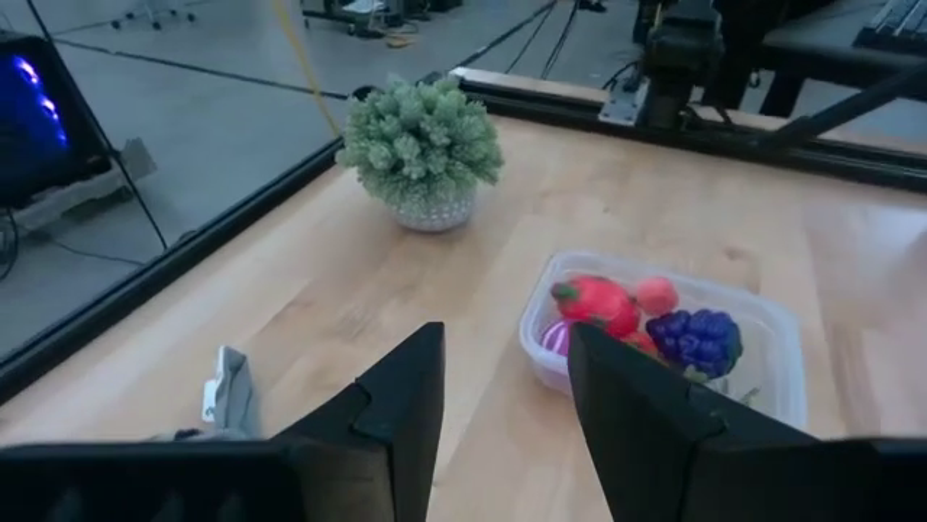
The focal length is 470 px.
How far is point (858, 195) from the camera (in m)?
0.549
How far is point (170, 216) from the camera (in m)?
1.899
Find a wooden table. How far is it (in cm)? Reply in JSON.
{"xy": [681, 196], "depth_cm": 54.2}
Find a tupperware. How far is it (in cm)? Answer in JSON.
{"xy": [782, 332], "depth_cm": 31.1}
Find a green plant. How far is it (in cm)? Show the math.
Location: (422, 145)
Edges: (368, 97), (474, 191)
Size in pixels = √((474 − 368)² + (191 − 97)²) = 142 px
True size ≈ 12.7 cm
Distance from the camera = focal length × true size ÷ size in pixels = 470 × 12.7 ÷ 142 = 42.0 cm
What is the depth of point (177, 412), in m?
0.322
